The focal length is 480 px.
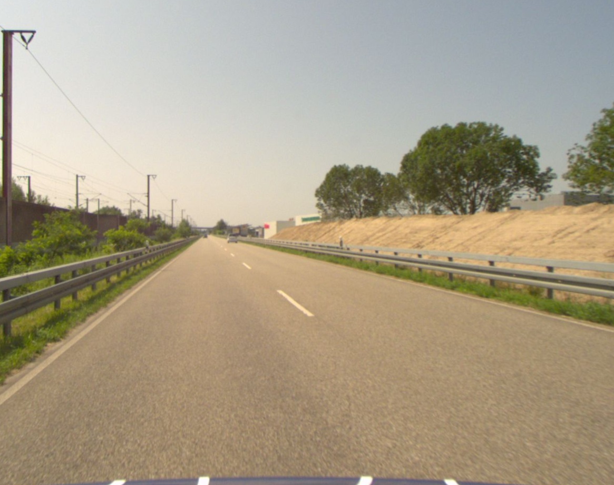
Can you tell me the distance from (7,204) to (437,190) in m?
37.3

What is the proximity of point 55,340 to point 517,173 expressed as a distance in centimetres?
4740

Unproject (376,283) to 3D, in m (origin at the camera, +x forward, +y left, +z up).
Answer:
(15.48, -1.86, -1.26)

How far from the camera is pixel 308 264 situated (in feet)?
80.1

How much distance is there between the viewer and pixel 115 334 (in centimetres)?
767

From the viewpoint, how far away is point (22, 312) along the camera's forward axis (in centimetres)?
654

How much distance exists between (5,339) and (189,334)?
9.65 ft

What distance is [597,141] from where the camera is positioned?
35.1 metres

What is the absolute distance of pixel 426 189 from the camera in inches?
1911

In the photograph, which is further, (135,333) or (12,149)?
(12,149)

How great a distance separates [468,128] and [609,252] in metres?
32.1

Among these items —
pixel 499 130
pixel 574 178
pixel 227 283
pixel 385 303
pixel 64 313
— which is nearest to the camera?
pixel 64 313

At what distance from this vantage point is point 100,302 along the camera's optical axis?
10.5 metres

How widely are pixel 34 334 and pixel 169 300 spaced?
4.32 m

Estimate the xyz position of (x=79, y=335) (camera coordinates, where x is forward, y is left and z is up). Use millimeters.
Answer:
(7533, 3910, -1601)

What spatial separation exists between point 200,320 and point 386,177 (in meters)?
55.3

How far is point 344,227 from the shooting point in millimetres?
41837

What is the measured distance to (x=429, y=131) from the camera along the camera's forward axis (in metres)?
47.9

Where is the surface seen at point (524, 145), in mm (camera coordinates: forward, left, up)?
(44067, -16817, 7914)

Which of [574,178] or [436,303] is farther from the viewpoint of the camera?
[574,178]

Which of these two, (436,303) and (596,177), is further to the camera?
(596,177)

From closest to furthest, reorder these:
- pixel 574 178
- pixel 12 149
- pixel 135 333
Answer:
1. pixel 135 333
2. pixel 12 149
3. pixel 574 178

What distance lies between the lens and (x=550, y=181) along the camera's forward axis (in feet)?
149
